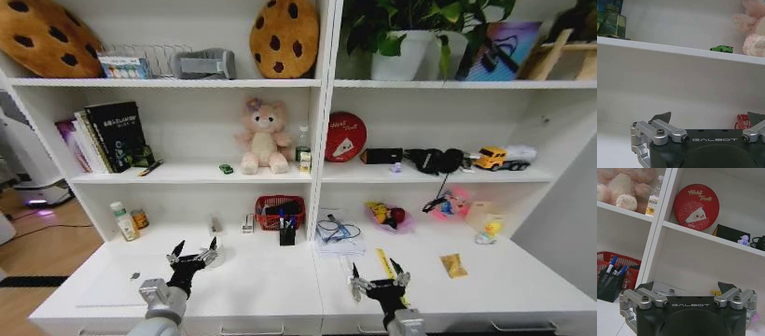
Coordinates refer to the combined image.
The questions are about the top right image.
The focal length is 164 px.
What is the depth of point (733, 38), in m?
0.664
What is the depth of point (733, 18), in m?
0.566
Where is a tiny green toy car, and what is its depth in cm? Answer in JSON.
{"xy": [721, 49], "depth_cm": 48.3}
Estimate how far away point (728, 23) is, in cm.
65.8
